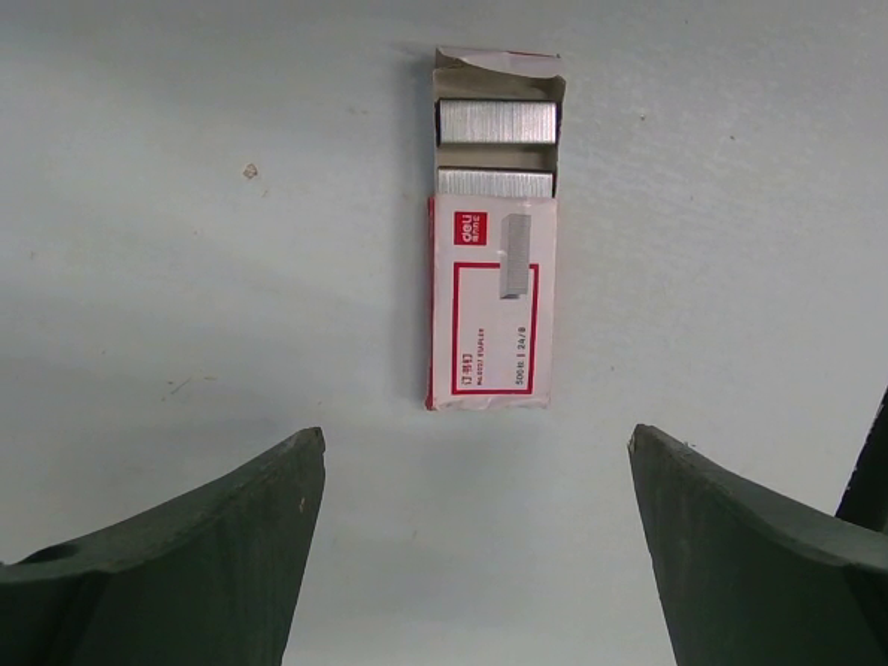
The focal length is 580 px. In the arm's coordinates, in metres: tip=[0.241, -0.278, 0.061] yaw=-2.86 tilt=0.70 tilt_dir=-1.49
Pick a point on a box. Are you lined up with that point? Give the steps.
Box: at (499, 100)
Where the gripper would land, going straight down: (456, 393)
Gap right in the picture ≈ 0.016 m
Gap up in the picture ≈ 0.090 m
Picture right, in the arm's axes = (cos(yaw), sin(yaw)) = (cos(-2.86), sin(-2.86)) = (-0.961, -0.278)
Picture up, in the arm's axes = (-sin(yaw), cos(yaw)) = (0.278, -0.961)
Move = gap right * picture right + gap up * picture up = 0.016 * (-0.961, -0.278) + 0.090 * (0.278, -0.961) = (0.010, -0.091) m
Goal = tip + move = (0.241, -0.278) + (0.010, -0.091) = (0.251, -0.369) m
Distance to move = sqrt(0.010^2 + (-0.091)^2) = 0.092 m
Lined up (within 0.02 m)? 0.092 >= 0.02, so no
